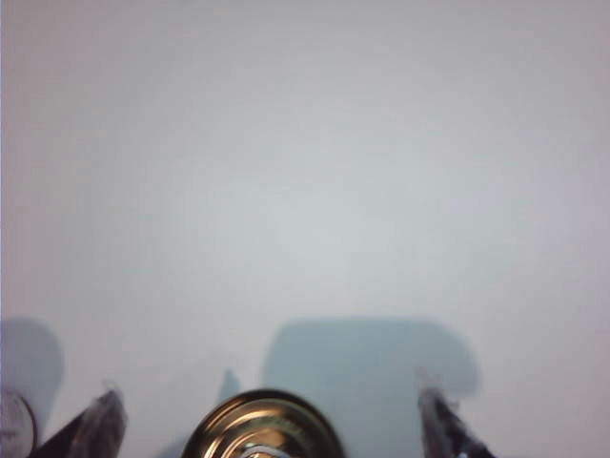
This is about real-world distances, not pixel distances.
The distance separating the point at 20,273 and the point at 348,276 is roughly 162 millimeters.
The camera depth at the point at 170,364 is 191 millimeters.
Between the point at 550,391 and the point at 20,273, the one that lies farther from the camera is the point at 20,273.
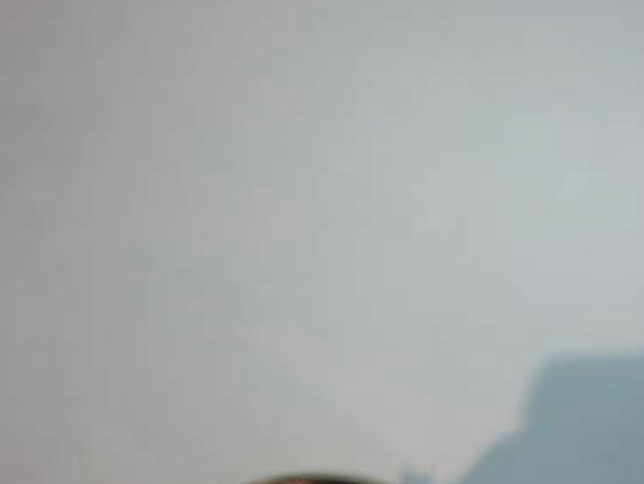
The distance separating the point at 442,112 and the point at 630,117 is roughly 72 millimeters.
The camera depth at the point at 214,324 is 318 millimeters.
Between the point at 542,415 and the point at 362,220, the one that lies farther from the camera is the point at 362,220.
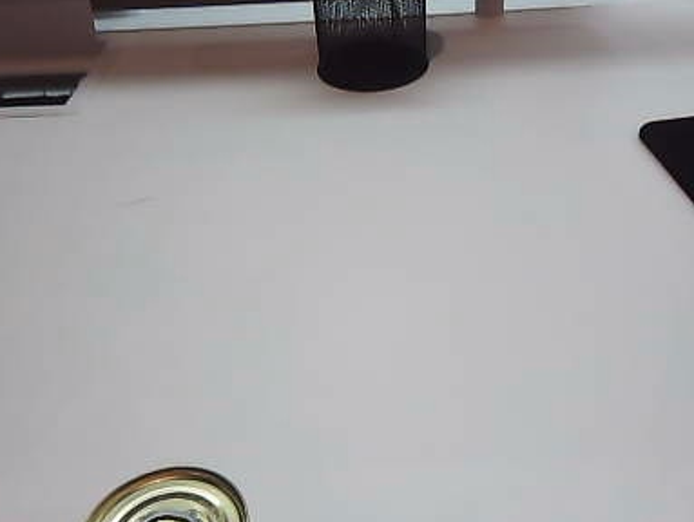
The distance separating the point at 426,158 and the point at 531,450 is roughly 238 millimeters.
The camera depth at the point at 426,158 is 517 millimeters.
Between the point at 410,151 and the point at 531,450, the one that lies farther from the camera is the point at 410,151.
